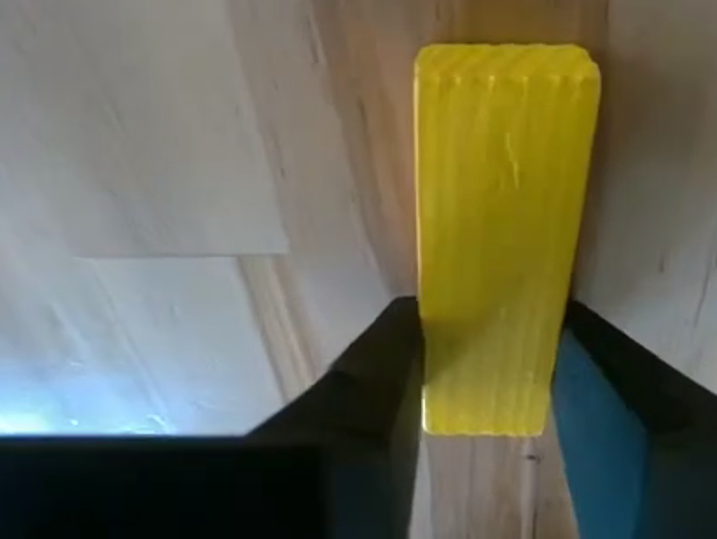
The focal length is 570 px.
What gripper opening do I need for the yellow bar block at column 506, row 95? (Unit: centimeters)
about 2 centimeters
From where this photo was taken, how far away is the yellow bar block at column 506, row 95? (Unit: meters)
about 0.07 meters
